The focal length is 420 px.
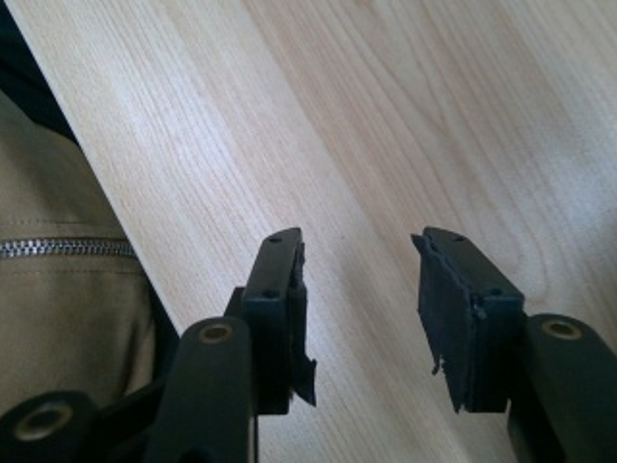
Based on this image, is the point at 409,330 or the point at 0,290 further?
the point at 0,290

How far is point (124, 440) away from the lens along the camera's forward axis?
6.2 centimetres

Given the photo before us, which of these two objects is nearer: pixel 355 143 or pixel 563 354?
pixel 563 354

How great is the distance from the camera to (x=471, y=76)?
14.1cm

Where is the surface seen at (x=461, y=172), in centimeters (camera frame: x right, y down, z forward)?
(5.3, -2.0, 14.1)

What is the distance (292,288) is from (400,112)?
0.09 m

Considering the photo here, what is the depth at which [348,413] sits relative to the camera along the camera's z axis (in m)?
0.14

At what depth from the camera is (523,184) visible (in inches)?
5.41

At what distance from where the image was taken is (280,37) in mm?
153

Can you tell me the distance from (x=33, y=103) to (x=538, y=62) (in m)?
0.25

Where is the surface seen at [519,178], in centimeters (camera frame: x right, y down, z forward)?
(7.1, -1.8, 13.8)

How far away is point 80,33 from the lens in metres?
0.17

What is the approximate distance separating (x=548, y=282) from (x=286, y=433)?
0.10 m

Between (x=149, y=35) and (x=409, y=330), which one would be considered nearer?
(x=409, y=330)

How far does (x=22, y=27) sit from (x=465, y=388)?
205 millimetres

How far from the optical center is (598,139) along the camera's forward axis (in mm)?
134

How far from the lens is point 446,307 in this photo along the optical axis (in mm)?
85
